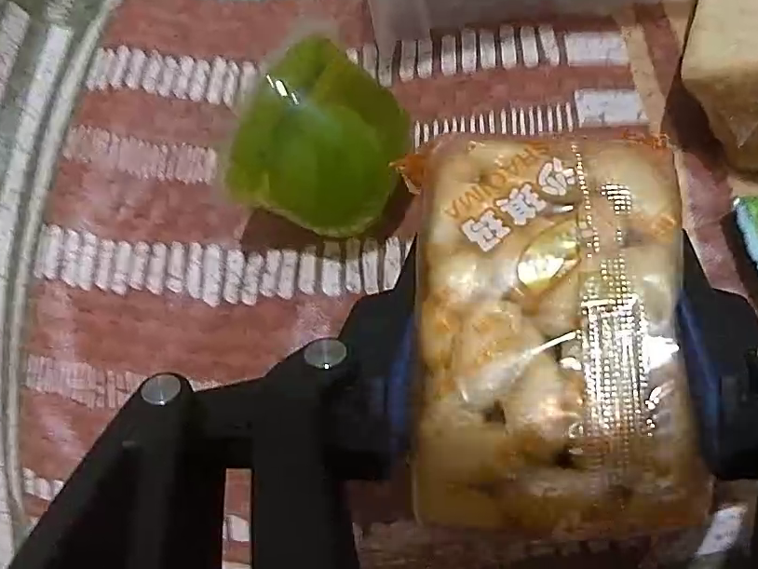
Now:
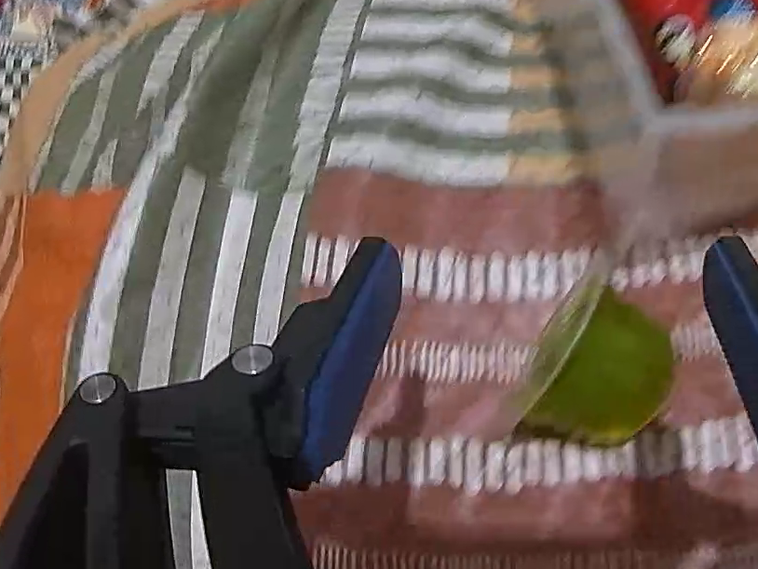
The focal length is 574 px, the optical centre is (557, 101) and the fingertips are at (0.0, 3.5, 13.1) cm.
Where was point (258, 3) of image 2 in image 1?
out of view
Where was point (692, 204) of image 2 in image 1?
out of view
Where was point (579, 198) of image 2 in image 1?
[359, 3]
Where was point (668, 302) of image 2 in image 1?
[430, 98]
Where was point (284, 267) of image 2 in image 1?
[75, 82]
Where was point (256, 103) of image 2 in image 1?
out of view
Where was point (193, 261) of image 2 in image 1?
[9, 92]
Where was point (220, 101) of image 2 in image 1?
out of view
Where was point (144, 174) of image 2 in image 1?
out of view
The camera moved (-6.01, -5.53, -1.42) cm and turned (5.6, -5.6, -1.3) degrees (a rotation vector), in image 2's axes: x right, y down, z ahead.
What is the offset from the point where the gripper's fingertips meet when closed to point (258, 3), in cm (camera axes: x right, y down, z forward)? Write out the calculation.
Match in image 1: out of view, so can't triangulate
Depth by eye ≈ 24.0 cm
Right of the camera ≈ -14.0 cm
Down from the camera ≈ -4.6 cm
From the fingertips = (right, down, depth) - fingertips = (-14.0, -4.6, 24.0) - (0.0, 3.5, 13.1) = (-14.0, -8.1, 10.9) cm
Would the fingertips close on that exact spot? no
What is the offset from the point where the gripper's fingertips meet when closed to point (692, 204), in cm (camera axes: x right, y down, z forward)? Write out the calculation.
Match in image 1: out of view, so can't triangulate
Depth by eye ≈ 18.7 cm
Right of the camera ≈ 4.5 cm
Down from the camera ≈ 3.5 cm
From the fingertips = (right, down, depth) - fingertips = (4.5, 3.5, 18.7) - (0.0, 3.5, 13.1) = (4.5, 0.0, 5.6) cm
Would the fingertips close on that exact spot? no
